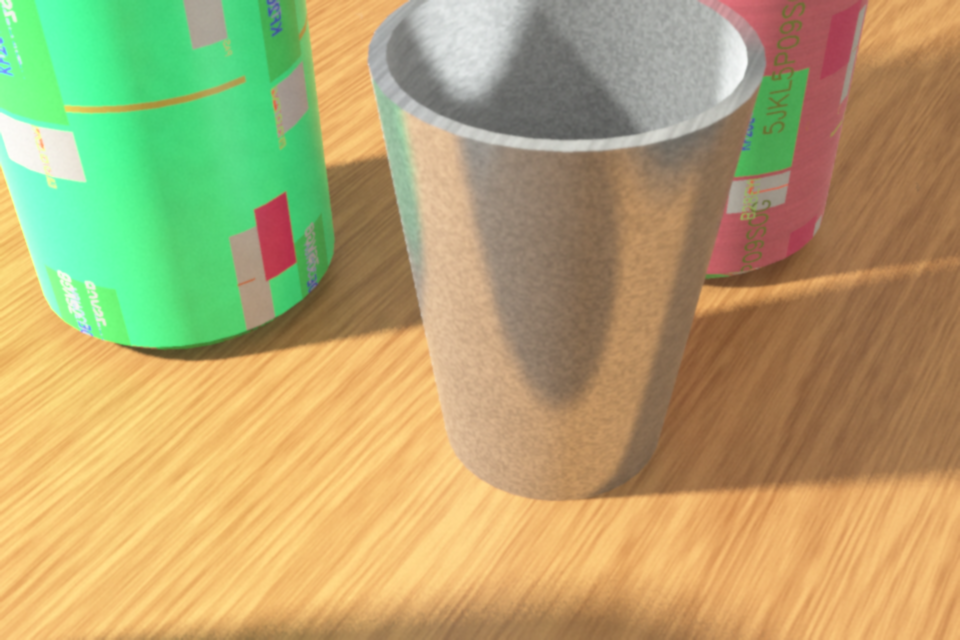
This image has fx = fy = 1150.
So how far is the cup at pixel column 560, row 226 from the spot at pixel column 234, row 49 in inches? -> Approx. 3.3in.
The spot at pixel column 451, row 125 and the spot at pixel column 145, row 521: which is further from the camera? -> The spot at pixel column 145, row 521.
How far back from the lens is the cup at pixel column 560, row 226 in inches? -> Approx. 7.0in.
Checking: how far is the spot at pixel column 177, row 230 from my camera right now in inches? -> Approx. 9.5in.
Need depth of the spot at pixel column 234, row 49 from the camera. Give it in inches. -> Approx. 8.8in.
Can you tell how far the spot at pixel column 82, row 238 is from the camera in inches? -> Approx. 9.5in.
